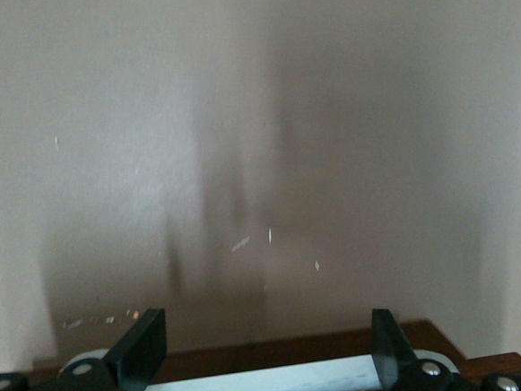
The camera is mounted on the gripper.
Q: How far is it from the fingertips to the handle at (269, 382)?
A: Estimated at 27 millimeters.
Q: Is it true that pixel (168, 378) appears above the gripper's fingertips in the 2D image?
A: No.
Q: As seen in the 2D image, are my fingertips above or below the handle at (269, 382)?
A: In the 2D image, the fingertips are above the handle at (269, 382).
